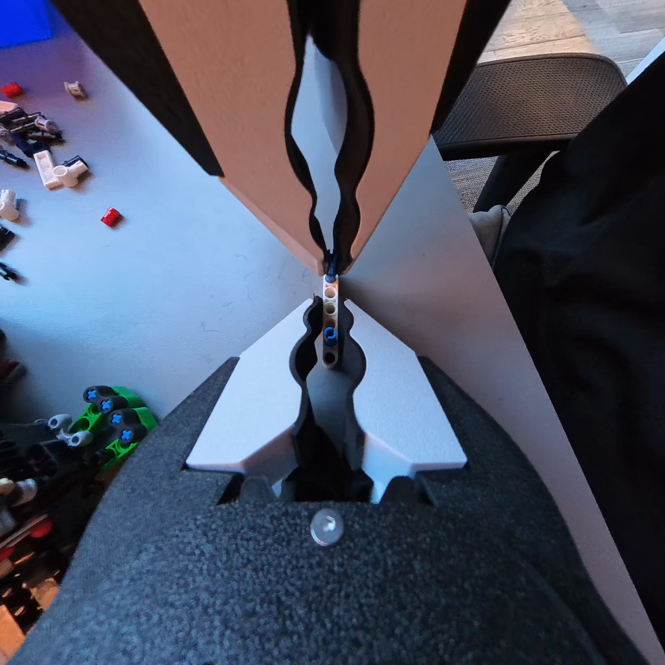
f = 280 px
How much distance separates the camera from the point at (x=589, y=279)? 21 cm
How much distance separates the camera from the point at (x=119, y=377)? 14 cm
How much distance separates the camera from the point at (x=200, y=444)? 7 cm
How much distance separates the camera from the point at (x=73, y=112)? 18 cm
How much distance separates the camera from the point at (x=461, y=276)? 16 cm
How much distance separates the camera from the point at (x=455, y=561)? 5 cm
